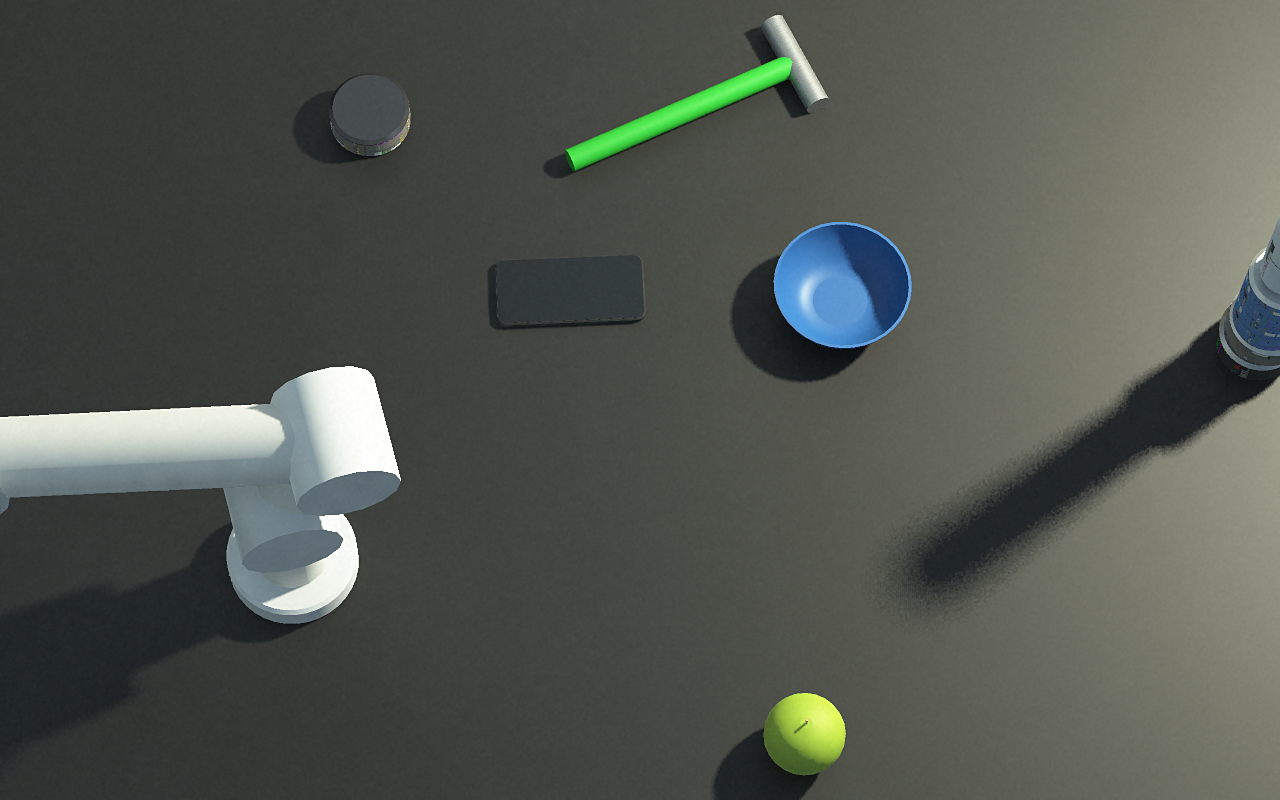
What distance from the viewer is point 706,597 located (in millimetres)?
3780

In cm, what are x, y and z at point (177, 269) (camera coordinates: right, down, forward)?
(-48.4, -13.7, 391.0)

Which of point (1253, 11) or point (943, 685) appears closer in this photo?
point (943, 685)

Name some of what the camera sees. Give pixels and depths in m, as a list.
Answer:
- can [370,114]: 3.941 m
- bowl [842,285]: 3.908 m

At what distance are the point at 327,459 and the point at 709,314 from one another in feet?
1.919

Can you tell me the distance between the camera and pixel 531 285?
3899mm

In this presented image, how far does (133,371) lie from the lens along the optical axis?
3866 mm

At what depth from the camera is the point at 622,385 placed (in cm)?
386.6

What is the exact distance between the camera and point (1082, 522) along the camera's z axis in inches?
150.22

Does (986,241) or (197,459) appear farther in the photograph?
(986,241)

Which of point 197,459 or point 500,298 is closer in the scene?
point 197,459

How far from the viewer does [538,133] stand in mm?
3974

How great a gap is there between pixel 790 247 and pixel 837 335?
4.08 inches

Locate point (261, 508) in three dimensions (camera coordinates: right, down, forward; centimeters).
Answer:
(-36.1, 10.4, 356.9)

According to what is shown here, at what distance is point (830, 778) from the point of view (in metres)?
3.710

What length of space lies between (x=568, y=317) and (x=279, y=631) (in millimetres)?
448

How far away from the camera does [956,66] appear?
401.0 centimetres

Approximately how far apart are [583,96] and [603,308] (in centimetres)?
25.1
